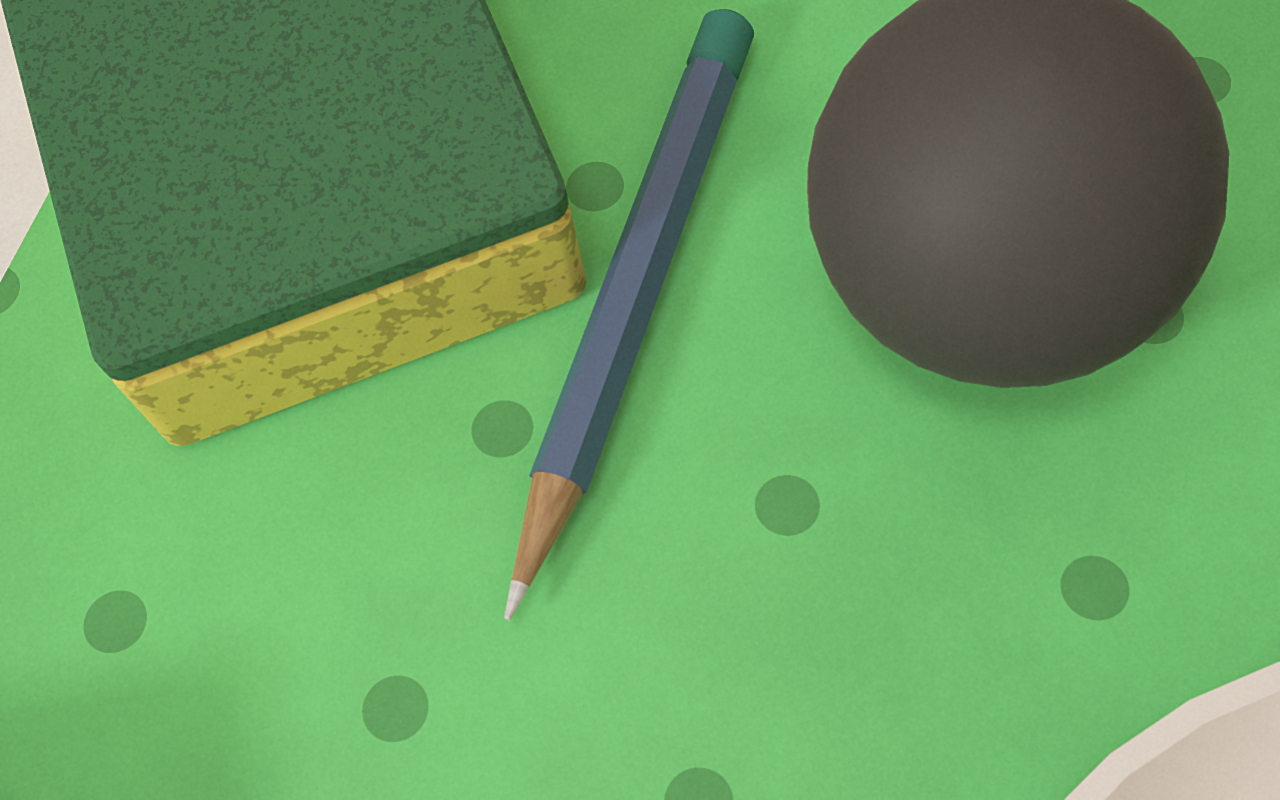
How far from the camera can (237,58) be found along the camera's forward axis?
0.23 meters

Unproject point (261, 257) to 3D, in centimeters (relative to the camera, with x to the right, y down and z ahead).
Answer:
(-5.3, -2.0, 21.6)

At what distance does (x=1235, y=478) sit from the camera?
0.22 metres

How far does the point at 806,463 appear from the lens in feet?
0.75

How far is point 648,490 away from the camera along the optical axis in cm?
23.0

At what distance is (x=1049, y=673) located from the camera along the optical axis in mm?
214

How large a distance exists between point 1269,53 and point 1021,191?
0.307 feet

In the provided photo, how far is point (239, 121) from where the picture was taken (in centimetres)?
22.6

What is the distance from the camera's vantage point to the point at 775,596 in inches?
8.73

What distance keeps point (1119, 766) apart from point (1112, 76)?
0.08 meters

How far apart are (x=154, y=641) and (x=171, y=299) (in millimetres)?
51

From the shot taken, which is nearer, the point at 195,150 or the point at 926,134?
the point at 926,134

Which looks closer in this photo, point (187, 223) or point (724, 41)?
point (187, 223)

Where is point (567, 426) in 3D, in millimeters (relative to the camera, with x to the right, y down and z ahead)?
(-11, 4, 226)

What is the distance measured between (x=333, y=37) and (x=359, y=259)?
0.04m

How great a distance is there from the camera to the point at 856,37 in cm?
26.1

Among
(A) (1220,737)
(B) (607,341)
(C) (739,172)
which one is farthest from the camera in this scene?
(C) (739,172)

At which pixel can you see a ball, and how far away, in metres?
[1018, 185], 0.187 metres
